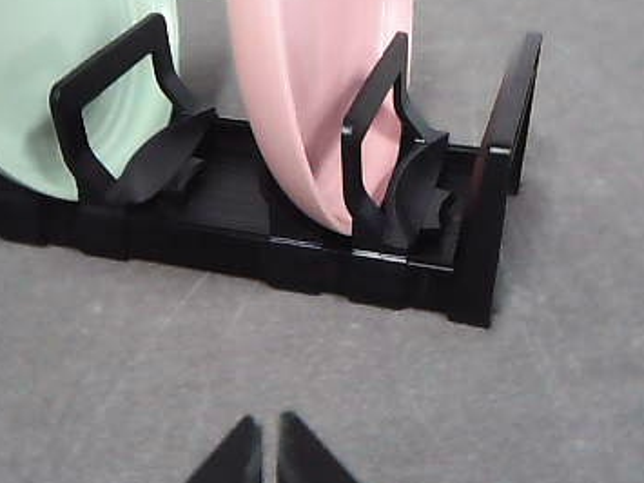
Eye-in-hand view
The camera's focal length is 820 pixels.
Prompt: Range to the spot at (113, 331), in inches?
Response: 12.8 inches.

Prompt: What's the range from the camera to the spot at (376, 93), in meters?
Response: 0.344 meters.

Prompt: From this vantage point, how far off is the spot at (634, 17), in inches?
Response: 24.7 inches.

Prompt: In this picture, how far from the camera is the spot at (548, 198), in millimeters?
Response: 410 millimeters.

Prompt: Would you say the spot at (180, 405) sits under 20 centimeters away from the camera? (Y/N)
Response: N.

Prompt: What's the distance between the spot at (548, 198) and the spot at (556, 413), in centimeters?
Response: 14.8 centimeters.

